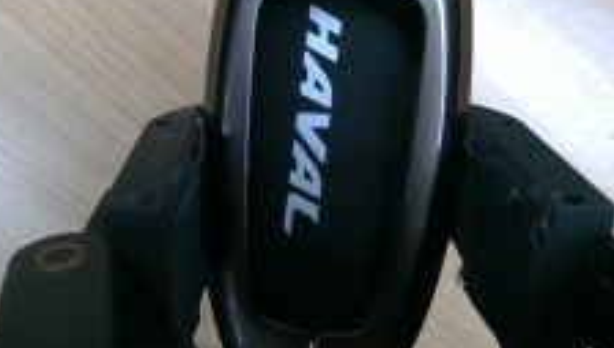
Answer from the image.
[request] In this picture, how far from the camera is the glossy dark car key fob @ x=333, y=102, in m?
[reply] Roughly 0.089 metres from the viewpoint.
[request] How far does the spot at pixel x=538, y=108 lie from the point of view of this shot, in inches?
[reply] Looks like 8.6 inches.
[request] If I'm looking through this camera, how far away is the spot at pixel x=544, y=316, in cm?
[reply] 7.7 centimetres from the camera.
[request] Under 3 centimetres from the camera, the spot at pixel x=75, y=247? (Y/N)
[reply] N
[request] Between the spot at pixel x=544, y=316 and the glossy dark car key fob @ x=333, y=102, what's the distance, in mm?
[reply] Just about 40 millimetres.
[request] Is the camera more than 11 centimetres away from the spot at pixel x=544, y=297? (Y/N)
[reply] N
